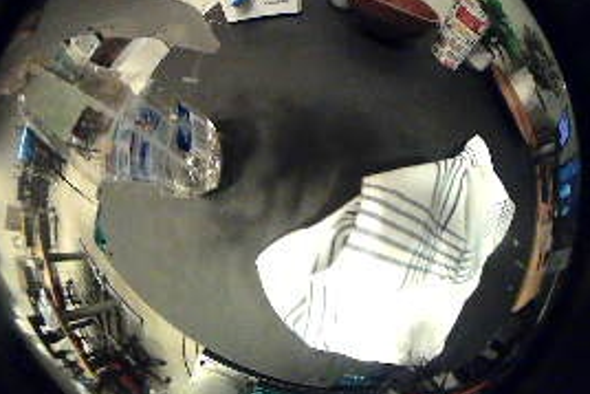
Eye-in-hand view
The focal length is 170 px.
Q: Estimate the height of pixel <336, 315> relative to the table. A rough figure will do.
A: Its height is 5 centimetres.
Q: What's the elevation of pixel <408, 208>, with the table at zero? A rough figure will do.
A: It's 8 centimetres up.
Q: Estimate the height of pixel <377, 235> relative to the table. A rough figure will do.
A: It's 9 centimetres up.
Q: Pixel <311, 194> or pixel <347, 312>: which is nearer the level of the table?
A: It's pixel <311, 194>.
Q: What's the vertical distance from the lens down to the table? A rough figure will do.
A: It's 19 centimetres up.
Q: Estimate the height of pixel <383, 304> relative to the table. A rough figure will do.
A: Its height is 6 centimetres.
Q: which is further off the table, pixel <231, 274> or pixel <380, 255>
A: Pixel <380, 255> is higher.
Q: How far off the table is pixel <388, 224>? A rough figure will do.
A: Its height is 8 centimetres.
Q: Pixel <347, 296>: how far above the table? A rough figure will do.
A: Its height is 6 centimetres.
